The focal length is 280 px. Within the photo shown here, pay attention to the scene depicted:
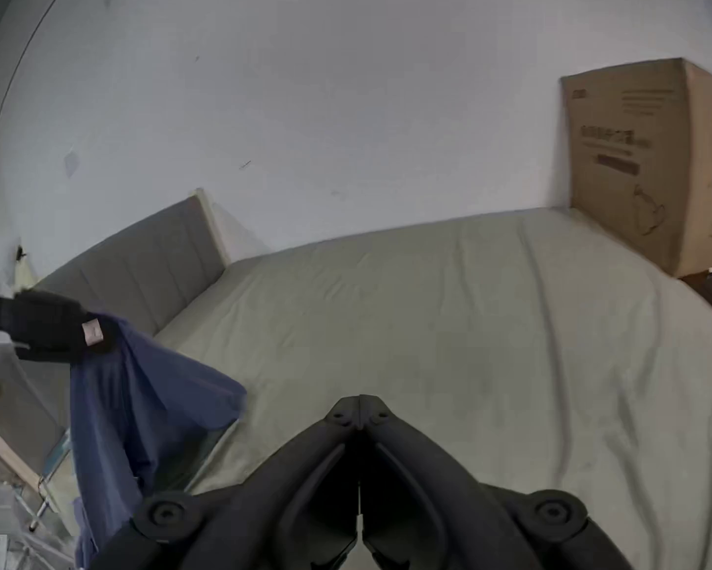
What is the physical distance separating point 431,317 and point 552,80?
0.98 m

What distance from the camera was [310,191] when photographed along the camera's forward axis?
1036 mm

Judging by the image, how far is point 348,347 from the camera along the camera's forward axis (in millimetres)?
511

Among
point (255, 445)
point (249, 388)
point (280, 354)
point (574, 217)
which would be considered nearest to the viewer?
point (255, 445)

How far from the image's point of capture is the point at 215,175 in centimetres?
105.2

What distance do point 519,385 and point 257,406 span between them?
412 mm

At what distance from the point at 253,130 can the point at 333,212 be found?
1.521 feet

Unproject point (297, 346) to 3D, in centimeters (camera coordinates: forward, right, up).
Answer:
(55.0, -11.8, -12.4)

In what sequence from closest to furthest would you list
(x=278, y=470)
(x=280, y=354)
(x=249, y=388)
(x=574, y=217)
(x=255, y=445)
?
(x=278, y=470)
(x=255, y=445)
(x=249, y=388)
(x=280, y=354)
(x=574, y=217)

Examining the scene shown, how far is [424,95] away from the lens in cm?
79.5

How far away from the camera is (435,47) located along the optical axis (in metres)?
0.69

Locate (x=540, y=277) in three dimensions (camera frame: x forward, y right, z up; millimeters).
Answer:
(528, 403, 16)

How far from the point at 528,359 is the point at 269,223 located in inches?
41.62

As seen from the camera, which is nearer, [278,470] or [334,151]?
[278,470]

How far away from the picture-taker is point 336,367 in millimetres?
471

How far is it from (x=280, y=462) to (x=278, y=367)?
469 mm

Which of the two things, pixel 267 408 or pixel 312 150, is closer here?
pixel 267 408

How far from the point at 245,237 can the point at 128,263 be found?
55.6 cm

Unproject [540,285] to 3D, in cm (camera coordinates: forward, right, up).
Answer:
(50.4, 38.5, -0.2)

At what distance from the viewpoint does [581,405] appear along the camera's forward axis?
26.5 centimetres

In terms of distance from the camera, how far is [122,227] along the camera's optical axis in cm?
126.5

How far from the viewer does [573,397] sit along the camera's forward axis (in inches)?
11.05

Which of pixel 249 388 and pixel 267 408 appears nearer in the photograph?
pixel 267 408
